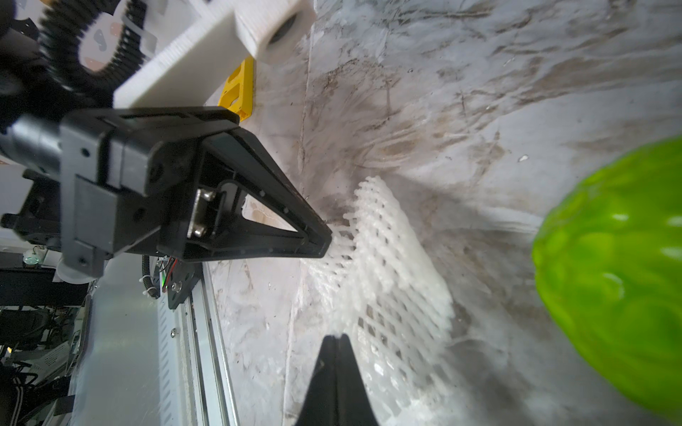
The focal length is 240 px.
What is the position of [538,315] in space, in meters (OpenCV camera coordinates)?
(0.088, 0.042, 0.103)

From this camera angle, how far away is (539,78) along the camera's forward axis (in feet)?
0.417

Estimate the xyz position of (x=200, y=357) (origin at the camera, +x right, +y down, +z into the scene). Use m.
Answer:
(-0.144, 0.145, 0.254)

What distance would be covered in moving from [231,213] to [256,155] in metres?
0.033

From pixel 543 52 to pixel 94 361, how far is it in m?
0.776

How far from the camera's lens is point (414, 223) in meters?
0.148

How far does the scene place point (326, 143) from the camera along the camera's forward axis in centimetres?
21.9

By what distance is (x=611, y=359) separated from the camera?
0.201 ft

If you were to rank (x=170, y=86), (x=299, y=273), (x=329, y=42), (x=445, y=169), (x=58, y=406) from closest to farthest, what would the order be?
1. (x=170, y=86)
2. (x=445, y=169)
3. (x=299, y=273)
4. (x=329, y=42)
5. (x=58, y=406)

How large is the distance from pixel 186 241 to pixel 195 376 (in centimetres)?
21.4

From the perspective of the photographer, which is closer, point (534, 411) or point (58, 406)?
point (534, 411)

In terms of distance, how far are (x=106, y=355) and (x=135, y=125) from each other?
1.877 feet

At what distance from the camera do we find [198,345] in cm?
26.5

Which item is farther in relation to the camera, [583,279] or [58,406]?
[58,406]

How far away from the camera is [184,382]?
0.838ft

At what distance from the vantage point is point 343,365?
0.076m

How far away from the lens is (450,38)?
0.167 meters
